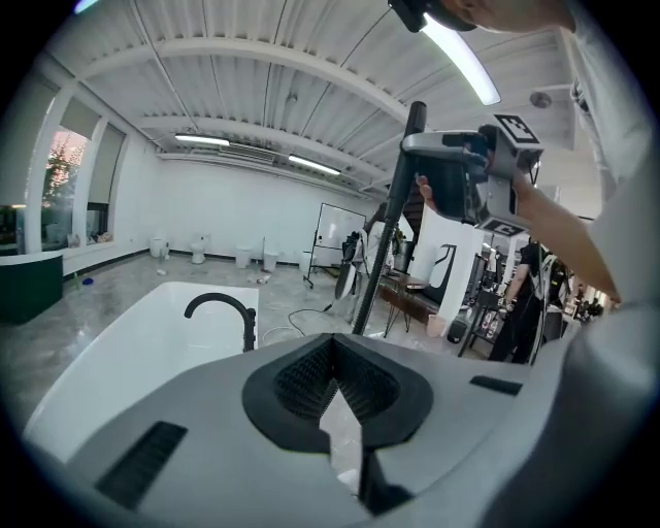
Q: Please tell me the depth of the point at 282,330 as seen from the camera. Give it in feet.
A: 5.2 ft
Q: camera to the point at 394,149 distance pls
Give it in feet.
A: 7.8 ft
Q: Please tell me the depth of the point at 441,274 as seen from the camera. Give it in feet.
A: 8.0 ft
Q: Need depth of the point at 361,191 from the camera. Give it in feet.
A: 14.7 ft
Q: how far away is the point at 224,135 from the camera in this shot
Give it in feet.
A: 7.8 ft
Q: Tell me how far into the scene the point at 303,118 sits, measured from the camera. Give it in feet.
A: 6.4 ft
